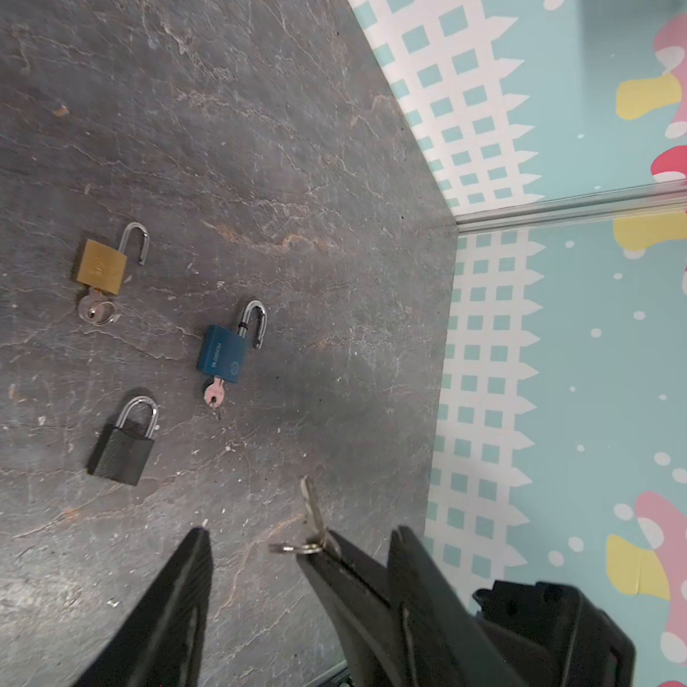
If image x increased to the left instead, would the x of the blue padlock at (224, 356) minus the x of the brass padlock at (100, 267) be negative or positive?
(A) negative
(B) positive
(A) negative
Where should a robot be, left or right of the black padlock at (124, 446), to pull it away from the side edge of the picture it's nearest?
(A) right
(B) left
(A) right
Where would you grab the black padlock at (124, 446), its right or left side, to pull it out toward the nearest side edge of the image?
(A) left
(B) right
(A) left
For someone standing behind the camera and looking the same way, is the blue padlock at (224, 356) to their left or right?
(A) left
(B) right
(A) left
